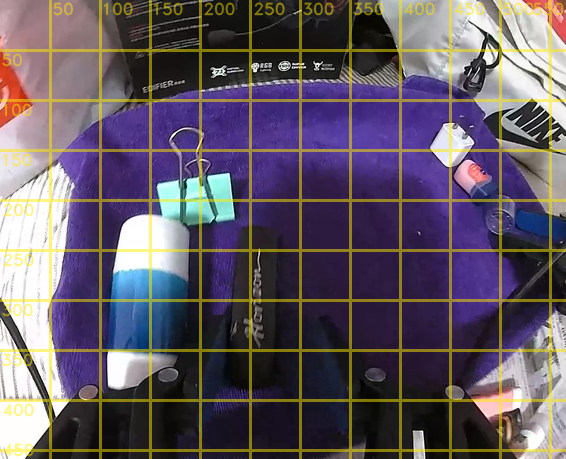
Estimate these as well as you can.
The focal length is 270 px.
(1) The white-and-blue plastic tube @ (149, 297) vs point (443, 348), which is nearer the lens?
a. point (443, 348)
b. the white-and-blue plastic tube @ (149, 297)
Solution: b
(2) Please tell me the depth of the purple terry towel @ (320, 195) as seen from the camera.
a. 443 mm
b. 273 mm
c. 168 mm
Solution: c
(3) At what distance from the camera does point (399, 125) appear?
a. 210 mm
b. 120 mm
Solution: a
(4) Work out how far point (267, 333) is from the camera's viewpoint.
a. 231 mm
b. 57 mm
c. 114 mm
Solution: c
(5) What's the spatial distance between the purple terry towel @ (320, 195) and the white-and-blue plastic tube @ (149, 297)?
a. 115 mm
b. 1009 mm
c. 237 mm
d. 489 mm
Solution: a
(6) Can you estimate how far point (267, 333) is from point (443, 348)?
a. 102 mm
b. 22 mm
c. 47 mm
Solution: a
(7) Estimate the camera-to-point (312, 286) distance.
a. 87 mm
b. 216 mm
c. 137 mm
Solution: c
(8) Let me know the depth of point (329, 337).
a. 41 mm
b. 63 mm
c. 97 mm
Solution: c
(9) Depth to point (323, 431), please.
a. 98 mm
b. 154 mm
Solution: a
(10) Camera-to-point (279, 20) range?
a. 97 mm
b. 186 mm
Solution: b
